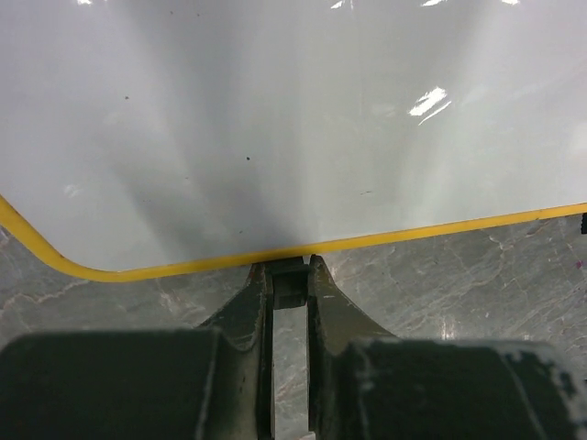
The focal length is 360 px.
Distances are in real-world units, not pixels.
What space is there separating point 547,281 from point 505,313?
0.028 m

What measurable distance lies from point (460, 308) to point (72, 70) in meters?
0.187

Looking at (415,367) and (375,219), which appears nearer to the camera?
(415,367)

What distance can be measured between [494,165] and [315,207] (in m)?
0.073

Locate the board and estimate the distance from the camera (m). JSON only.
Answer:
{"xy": [293, 128], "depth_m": 0.100}

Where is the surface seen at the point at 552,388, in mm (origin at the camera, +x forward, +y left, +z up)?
(32, -22, -15)

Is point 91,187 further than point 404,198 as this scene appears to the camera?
No

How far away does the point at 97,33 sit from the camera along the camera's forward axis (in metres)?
0.078

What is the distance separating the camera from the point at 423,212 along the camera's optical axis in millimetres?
147

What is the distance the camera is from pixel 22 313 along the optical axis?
0.139 m

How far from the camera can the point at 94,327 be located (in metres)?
0.147

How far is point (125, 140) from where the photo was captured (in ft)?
0.301

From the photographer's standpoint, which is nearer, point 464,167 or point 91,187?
point 91,187

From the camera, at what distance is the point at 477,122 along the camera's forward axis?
11.4cm

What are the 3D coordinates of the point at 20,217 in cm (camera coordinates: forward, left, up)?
(10.1, 7.9, 0.1)

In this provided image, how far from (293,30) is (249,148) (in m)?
0.032

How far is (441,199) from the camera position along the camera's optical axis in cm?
14.5

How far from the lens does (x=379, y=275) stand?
0.552 feet
